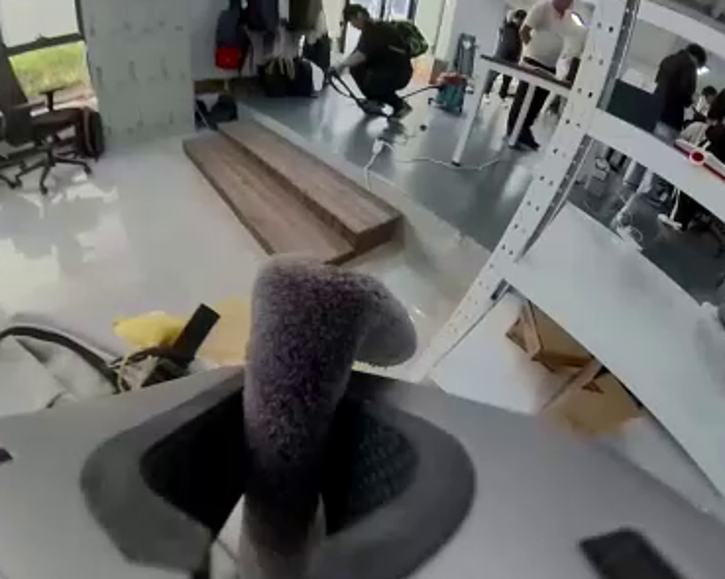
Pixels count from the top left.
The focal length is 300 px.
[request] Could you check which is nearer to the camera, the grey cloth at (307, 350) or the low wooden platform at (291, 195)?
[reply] The grey cloth.
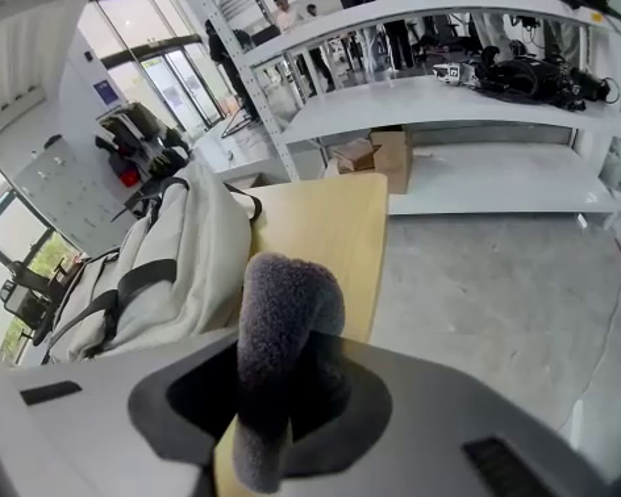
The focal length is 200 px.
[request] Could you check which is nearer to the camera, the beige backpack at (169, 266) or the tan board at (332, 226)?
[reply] The beige backpack.
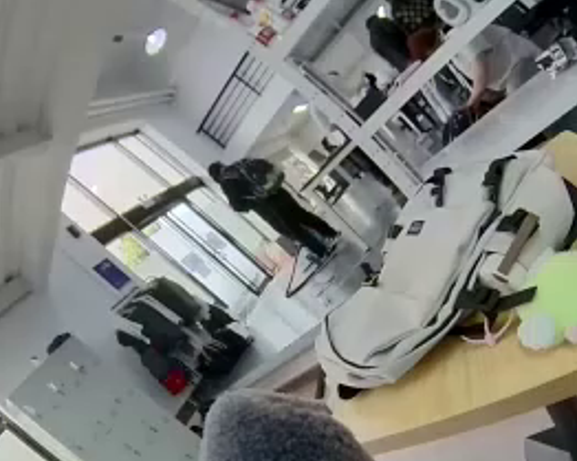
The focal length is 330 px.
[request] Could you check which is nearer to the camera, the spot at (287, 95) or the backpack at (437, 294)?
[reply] The backpack at (437, 294).
